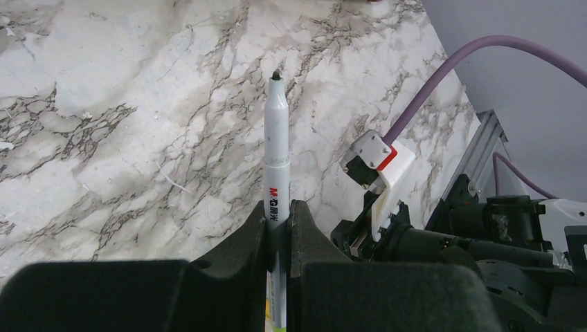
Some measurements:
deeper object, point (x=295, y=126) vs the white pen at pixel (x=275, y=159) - point (x=295, y=126)
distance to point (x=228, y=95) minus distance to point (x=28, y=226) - 10 cm
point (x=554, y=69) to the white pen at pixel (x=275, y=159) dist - 68 cm
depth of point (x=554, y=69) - 55 cm
